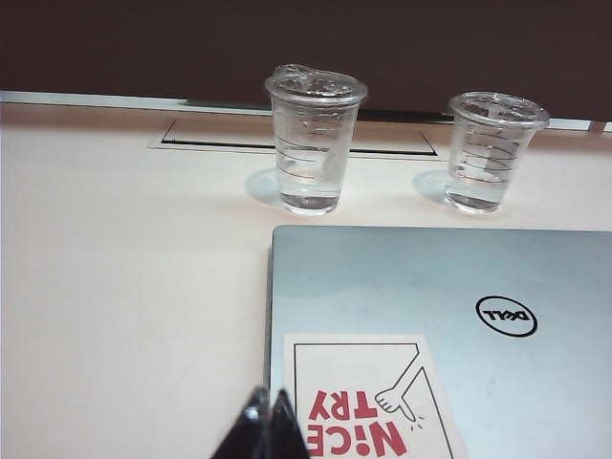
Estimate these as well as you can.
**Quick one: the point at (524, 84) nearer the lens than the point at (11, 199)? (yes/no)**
No

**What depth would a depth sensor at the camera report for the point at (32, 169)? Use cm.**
49 centimeters

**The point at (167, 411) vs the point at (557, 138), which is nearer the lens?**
The point at (167, 411)

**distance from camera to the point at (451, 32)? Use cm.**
64 centimeters

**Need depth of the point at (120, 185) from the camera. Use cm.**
47 centimeters

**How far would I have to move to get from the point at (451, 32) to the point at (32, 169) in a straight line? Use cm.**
58 centimeters

